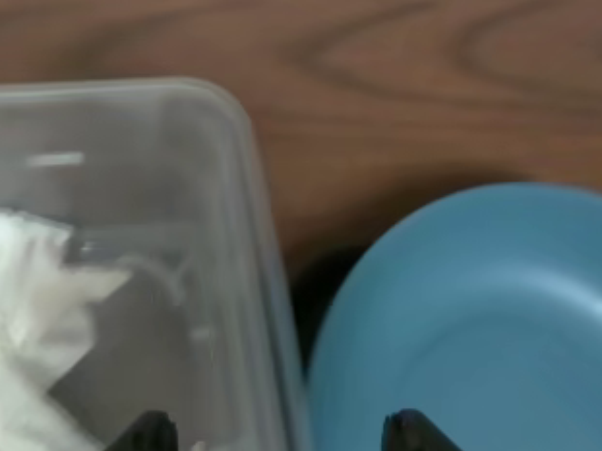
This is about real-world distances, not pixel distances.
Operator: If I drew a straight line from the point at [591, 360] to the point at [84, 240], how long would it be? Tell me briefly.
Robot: roughly 8.8 inches
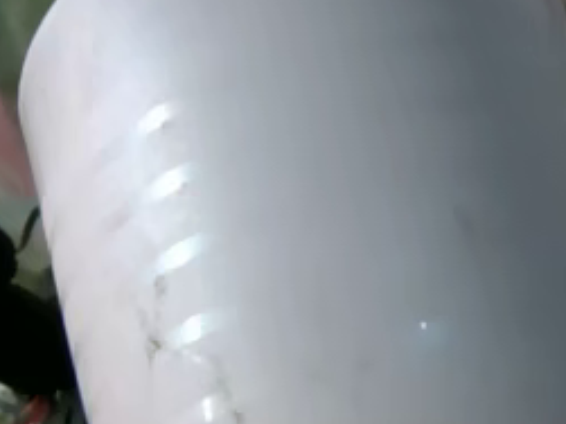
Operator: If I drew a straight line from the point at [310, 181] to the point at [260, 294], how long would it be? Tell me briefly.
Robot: roughly 0.4 inches
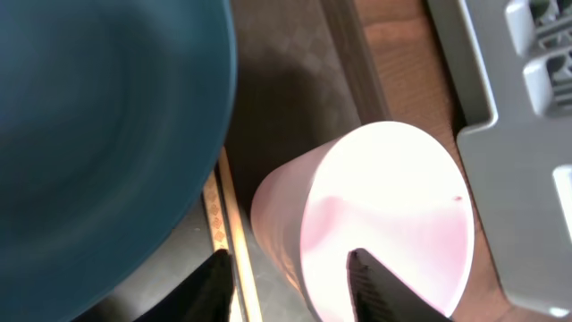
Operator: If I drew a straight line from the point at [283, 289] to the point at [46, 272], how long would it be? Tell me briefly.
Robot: roughly 4.4 inches
